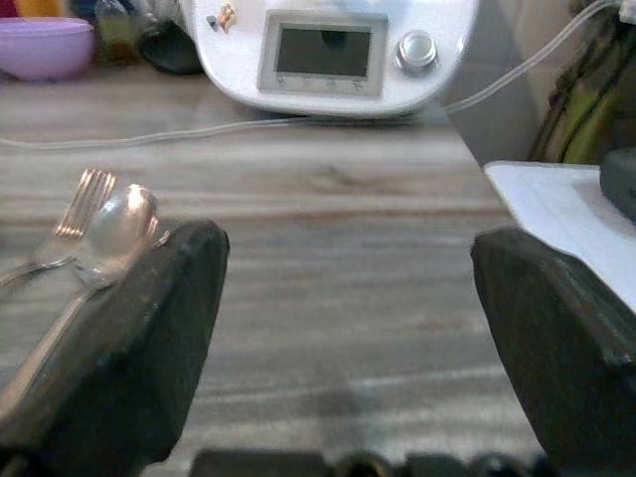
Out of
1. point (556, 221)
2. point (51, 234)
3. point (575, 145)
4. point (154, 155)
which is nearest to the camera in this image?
point (51, 234)

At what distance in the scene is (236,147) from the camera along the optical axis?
1.195ft

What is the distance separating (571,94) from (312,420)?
66.2 centimetres

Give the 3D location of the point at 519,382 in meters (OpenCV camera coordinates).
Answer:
(0.040, 0.031, 0.080)

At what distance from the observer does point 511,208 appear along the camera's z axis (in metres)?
0.285

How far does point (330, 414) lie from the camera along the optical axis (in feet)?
0.466

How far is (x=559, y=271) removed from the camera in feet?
0.236

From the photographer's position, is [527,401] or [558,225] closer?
[527,401]

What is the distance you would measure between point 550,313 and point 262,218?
0.203m

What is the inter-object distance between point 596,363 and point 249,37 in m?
0.436

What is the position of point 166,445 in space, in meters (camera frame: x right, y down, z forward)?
(-0.026, 0.037, 0.069)

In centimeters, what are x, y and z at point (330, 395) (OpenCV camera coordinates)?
(0.5, 6.1, 14.9)

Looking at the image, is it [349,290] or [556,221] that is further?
[556,221]

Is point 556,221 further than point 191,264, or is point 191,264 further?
point 556,221

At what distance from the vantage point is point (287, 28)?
1.365ft

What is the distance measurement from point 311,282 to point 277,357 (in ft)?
0.161

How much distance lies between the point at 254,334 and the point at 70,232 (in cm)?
14.2

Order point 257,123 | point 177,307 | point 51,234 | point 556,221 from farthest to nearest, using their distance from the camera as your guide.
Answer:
point 257,123
point 556,221
point 51,234
point 177,307

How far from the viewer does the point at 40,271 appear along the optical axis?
0.684 feet

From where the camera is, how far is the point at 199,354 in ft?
0.264

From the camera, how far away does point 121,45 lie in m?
0.633

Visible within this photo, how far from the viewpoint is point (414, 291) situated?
0.197 meters

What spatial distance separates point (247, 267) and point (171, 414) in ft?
0.474
